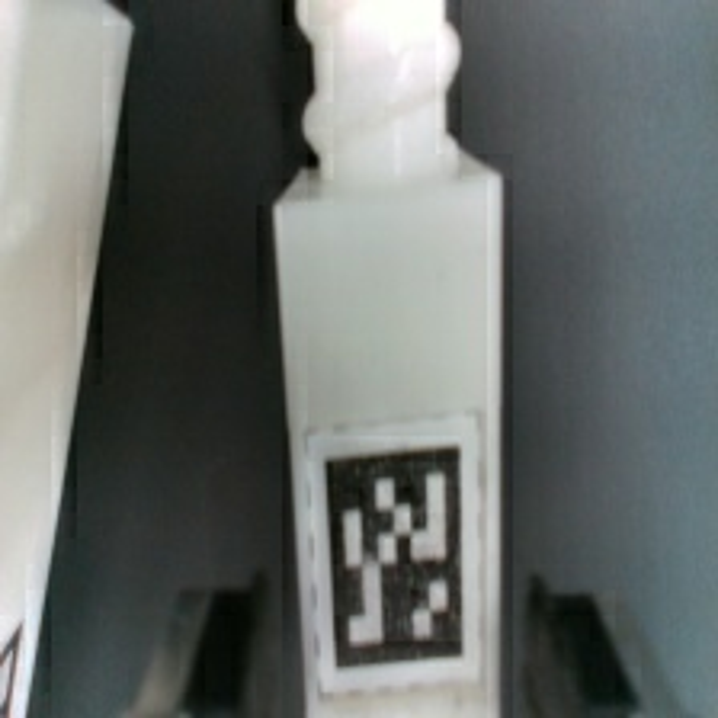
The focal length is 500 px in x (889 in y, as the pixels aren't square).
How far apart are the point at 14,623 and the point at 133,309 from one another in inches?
1.65

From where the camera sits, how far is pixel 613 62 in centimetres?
10.0

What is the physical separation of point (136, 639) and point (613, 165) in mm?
119

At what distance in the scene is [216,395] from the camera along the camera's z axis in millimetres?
109

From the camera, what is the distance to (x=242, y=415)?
0.359 feet

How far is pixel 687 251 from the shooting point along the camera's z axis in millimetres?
106

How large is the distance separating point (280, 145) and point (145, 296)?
0.110ft

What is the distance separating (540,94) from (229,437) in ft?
0.249

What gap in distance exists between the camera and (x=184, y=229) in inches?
4.09

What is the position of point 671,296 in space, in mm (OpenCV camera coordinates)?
(65, -7, 107)

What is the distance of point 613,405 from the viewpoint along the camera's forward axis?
0.363ft

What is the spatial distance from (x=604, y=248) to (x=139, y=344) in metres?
0.098

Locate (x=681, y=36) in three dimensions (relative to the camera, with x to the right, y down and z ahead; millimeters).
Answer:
(63, -35, 100)

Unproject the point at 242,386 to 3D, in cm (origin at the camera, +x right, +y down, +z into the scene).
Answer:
(-2.6, 0.4, 10.9)

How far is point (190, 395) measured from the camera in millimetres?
109

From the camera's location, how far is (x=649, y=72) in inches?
3.97

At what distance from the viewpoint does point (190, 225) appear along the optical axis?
104 mm

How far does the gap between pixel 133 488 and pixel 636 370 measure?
0.110 metres
